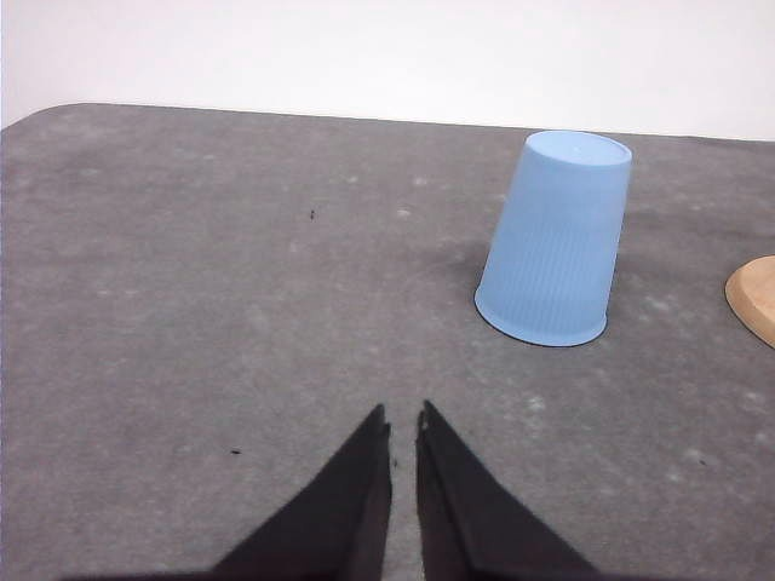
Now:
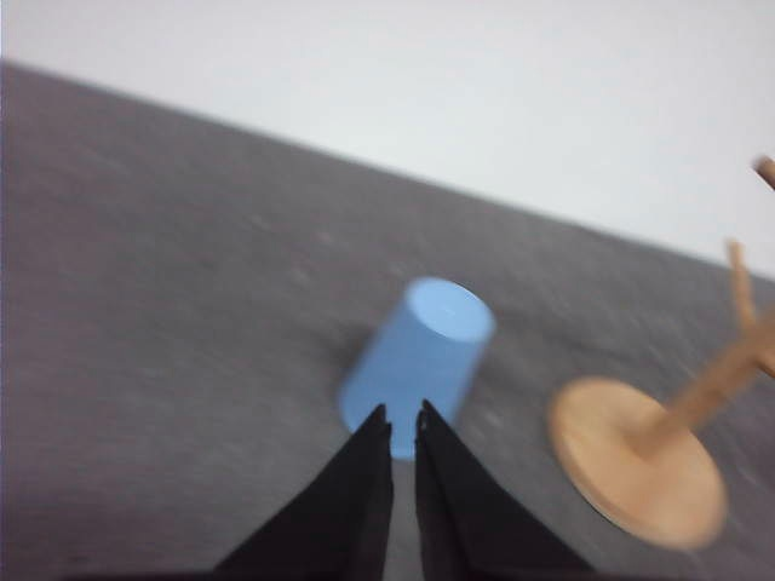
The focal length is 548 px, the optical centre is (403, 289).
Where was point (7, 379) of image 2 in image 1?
[129, 316]
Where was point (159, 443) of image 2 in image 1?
[287, 353]
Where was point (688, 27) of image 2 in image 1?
out of view
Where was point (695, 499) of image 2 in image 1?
out of view
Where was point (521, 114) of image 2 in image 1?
[601, 29]
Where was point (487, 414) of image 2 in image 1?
[647, 301]
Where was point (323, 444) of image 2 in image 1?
[464, 341]
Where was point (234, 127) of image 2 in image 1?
[312, 119]
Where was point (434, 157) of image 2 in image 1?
[516, 102]
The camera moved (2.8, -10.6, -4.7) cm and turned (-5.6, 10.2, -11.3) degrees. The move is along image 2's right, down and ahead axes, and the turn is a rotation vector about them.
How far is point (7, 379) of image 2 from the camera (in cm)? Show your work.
In image 1: (129, 316)
Lens distortion: small
With the camera's turn undone = (129, 316) rotated by (5.6, -10.2, 11.3) degrees = (-2, 191)
Shift in y = 191 − 379 = -188 px
Pixels from centre = 191 − 289 = -98 px
Depth = (focal length × move down − pixels from centre × move ahead) / shift = (548 × (-10.6) − (-98) × (-4.7)) / (-188) = (-5808.8 − 460.6) / (-188) = -6269.4 / (-188) = 33.3 cm
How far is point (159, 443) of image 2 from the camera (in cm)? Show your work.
In image 1: (287, 353)
Lens distortion: small
With the camera's turn undone = (287, 353) rotated by (5.6, -10.2, 11.3) degrees = (176, 266)
Shift in y = 266 − 443 = -177 px
Pixels from centre = 266 − 289 = -23 px
Depth = (focal length × move down − pixels from centre × move ahead) / shift = (548 × (-10.6) − (-23) × (-4.7)) / (-177) = (-5808.8 − 108.1) / (-177) = -5916.9 / (-177) = 33.4 cm
